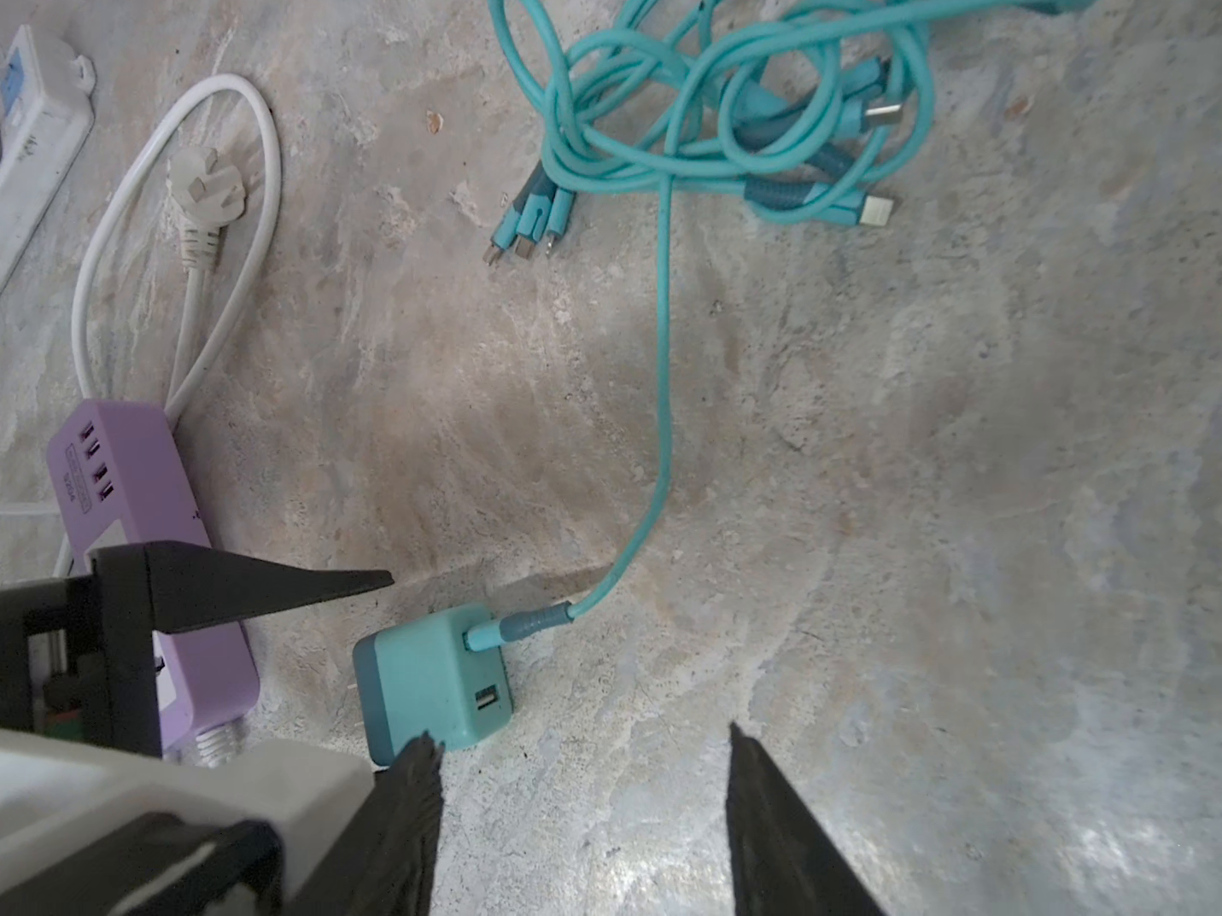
Would it be a mistake to say the teal plug at column 430, row 686 is farther from the camera than the white plug at column 207, row 192?
yes
A scanner reads this picture one horizontal line at a time, beginning with the top line. Which of the teal plug at column 430, row 686 or the white plug at column 207, row 192 does it reach first?
the white plug
Of the purple power strip at column 123, row 491 or the teal plug at column 430, row 686, which would a left-moving sweep hit last?
the purple power strip
In a pixel editor, which arrow, left or right, would you hold to drag a marker placed on the teal plug at column 430, row 686 over to the purple power strip at column 123, row 491?
left
If you crop this photo from the bottom edge upward, is the purple power strip at column 123, row 491 the last of the two to be cut away, compared with the teal plug at column 430, row 686?
yes
